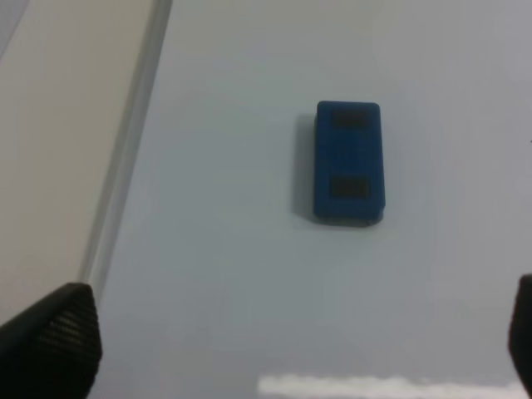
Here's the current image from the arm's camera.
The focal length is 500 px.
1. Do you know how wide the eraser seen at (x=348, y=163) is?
0.057 meters, roughly.
